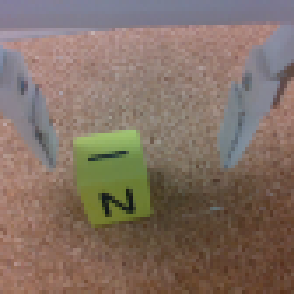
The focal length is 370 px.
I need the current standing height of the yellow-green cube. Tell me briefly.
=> I'd say 1.5 inches.
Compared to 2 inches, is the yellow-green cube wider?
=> No
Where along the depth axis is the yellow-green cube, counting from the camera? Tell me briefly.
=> 7.0 inches.
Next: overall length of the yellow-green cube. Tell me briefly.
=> 1.8 inches.
